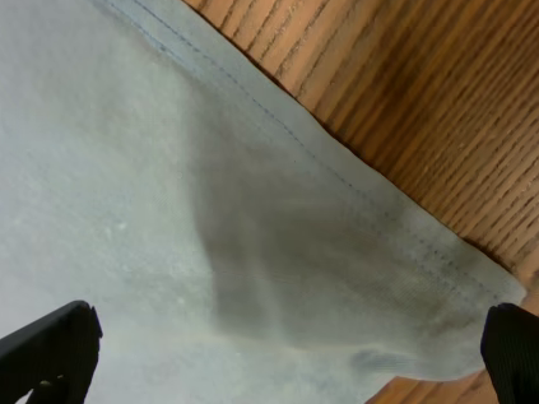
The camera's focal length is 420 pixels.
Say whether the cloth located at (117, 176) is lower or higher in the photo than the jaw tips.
higher

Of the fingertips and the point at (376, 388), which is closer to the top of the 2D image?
the fingertips

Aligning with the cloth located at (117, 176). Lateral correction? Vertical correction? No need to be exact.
6 centimeters left and 1 centimeter up

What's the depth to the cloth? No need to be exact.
~15 centimeters

